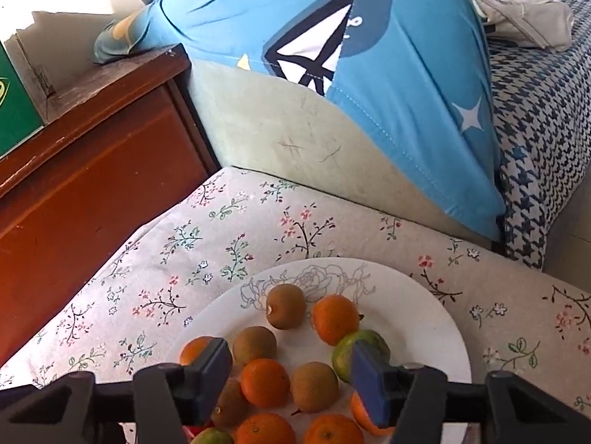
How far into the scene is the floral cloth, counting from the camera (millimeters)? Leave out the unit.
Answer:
401
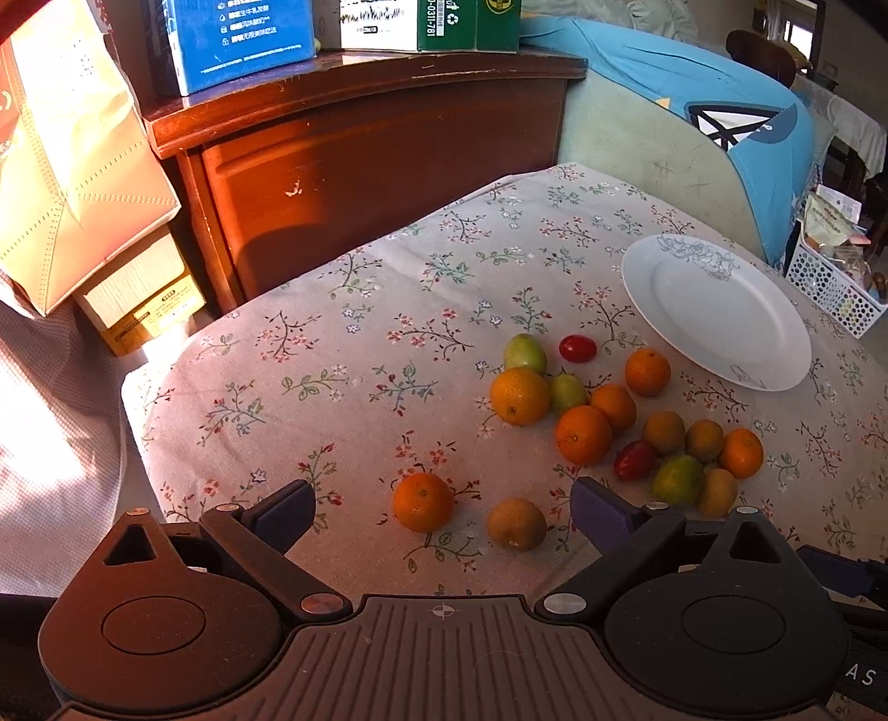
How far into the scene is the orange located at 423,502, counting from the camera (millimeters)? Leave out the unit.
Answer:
187
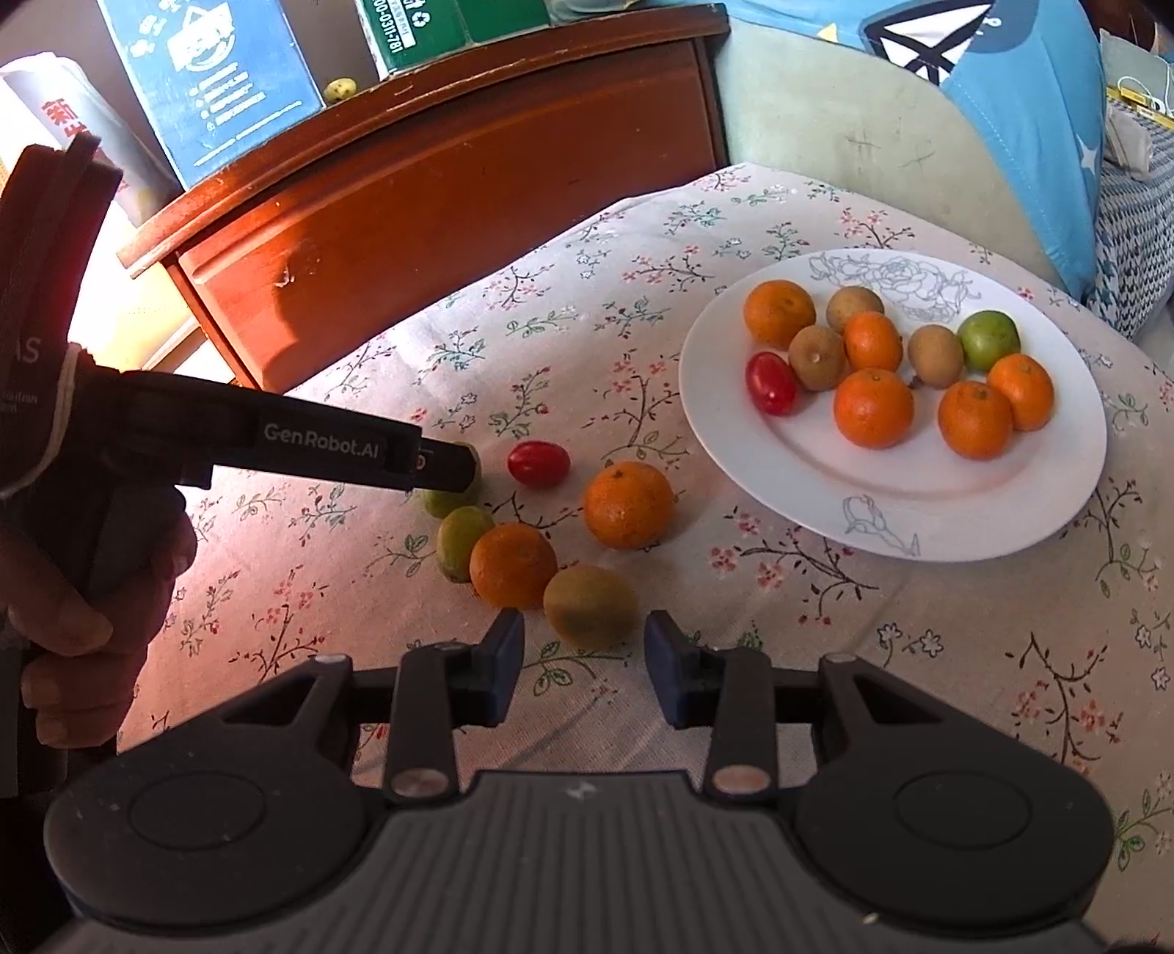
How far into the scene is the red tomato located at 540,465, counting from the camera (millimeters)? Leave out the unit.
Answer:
228
